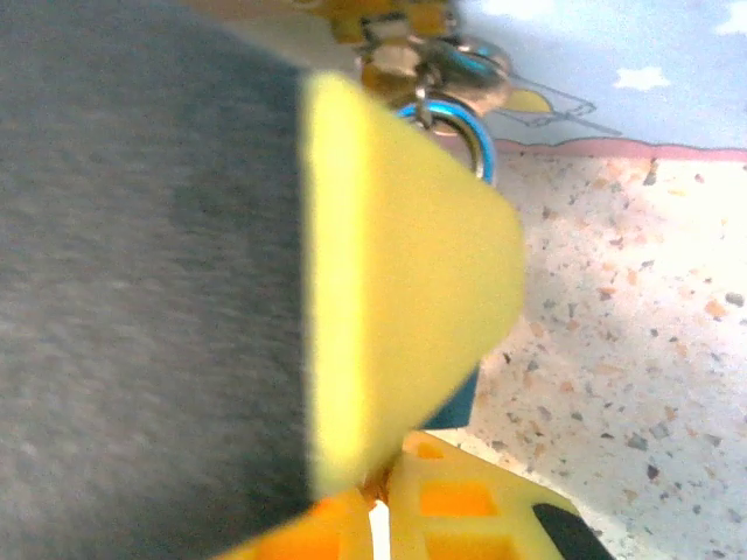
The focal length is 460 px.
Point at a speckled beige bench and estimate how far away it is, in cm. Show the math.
Position in the image: (630, 338)
Edges: (598, 158), (598, 529)
Size in pixels = 529 - 158 = 371 px
Actual size ~ 7.4 cm
Distance = focal length * actual size / size in pixels = 460 * 7.4 / 371 = 9.2 cm
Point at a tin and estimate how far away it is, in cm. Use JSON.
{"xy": [619, 70], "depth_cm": 6.1}
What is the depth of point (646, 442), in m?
0.086
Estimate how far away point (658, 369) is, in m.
0.086
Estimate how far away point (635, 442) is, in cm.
8.7
